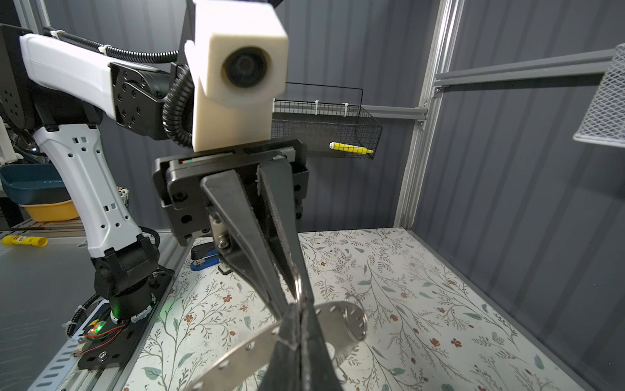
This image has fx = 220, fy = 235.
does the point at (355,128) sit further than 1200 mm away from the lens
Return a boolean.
false
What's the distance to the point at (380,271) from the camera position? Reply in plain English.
The depth of the point at (380,271) is 576 mm.
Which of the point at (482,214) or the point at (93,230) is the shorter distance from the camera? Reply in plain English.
Depth-wise, of the point at (482,214) and the point at (93,230), the nearer is the point at (93,230).
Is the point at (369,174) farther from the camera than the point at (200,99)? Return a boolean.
true
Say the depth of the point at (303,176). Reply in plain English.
The point at (303,176) is at a depth of 171 mm.
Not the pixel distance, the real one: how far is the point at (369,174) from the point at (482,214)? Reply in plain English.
distance from the point at (369,174) to the point at (482,214) is roughly 322 mm
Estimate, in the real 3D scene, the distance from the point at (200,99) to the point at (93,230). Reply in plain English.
The distance from the point at (200,99) to the point at (93,230) is 375 mm.
